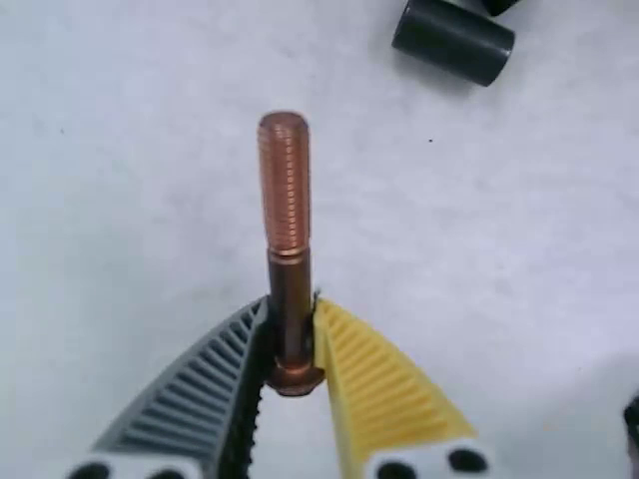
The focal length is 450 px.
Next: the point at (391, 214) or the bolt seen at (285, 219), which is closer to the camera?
the bolt seen at (285, 219)

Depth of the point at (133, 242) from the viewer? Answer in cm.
20.3 centimetres

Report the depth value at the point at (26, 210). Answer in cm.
20.6 centimetres

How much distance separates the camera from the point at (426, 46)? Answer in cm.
14.3 centimetres

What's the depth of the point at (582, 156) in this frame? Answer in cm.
16.1 centimetres

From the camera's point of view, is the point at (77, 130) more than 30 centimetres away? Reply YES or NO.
NO

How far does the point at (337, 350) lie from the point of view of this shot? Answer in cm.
11.2 centimetres

